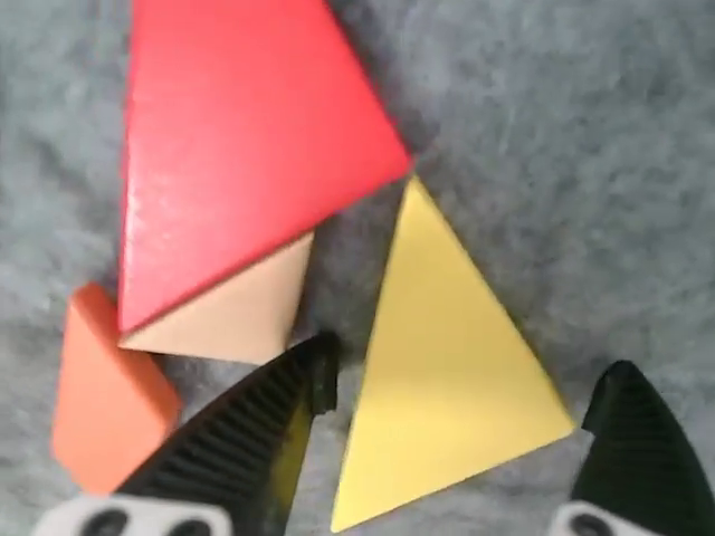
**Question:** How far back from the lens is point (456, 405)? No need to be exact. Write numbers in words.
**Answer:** Twelve centimetres

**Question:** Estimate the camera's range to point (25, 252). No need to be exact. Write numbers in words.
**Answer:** Ten centimetres

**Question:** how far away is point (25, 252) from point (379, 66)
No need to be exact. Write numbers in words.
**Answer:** Eight centimetres

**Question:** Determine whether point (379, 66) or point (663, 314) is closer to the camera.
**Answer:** Point (379, 66)

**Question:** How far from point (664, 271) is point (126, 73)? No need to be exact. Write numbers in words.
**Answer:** Eleven centimetres

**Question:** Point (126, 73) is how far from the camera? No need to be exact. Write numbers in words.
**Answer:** Nine centimetres

